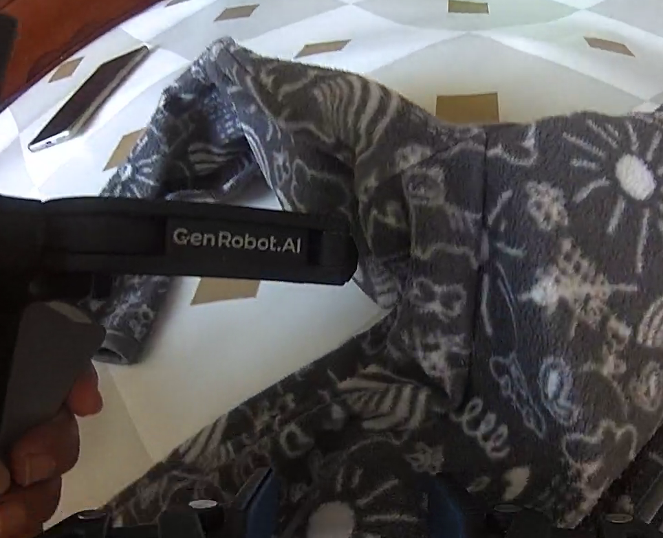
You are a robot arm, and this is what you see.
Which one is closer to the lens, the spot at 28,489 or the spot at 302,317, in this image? The spot at 28,489.
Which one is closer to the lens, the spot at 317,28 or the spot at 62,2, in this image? The spot at 317,28.
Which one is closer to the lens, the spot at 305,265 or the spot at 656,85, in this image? The spot at 305,265.
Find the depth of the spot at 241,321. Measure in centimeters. 26.5 centimeters.
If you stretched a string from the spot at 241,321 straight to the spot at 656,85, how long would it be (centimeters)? 33.5 centimeters.
